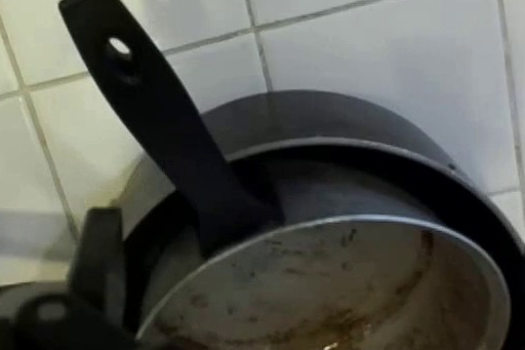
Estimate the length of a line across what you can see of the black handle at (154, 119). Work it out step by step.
Physical size ≈ 2.2 cm
Edge pixels: (131, 134), (190, 96)
Size in the image = √((190 − 131)² + (134 − 96)²) = 70 px
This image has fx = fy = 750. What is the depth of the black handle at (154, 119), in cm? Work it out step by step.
Distance = focal length × physical size / size in the image = 750 × 2.2 / 70 = 23.6 cm
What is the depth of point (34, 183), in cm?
37.2
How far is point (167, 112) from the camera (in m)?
0.233
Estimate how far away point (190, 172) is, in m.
0.251
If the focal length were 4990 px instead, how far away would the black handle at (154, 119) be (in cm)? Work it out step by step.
Distance = focal length × physical size / size in the image = 4990 × 2.2 / 70 = 156.8 cm
